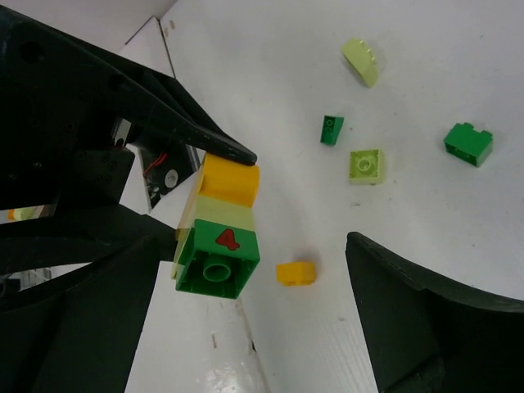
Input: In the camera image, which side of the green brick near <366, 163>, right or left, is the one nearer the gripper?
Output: left
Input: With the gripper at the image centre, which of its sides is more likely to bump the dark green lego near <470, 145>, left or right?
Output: right
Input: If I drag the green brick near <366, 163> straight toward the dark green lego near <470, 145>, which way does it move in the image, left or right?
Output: right
